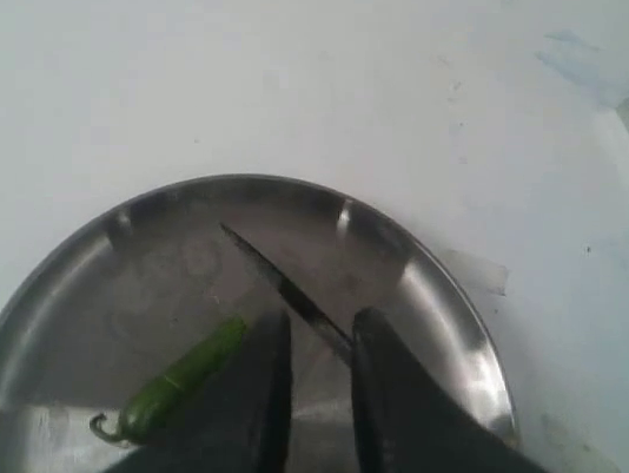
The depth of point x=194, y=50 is 15.9 in.
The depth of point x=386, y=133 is 16.0 in.
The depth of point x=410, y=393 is 3.3 in.
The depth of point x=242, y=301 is 12.5 in.
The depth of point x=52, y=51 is 14.7 in.
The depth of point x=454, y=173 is 15.8 in.
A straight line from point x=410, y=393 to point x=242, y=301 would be 9.4 in long.
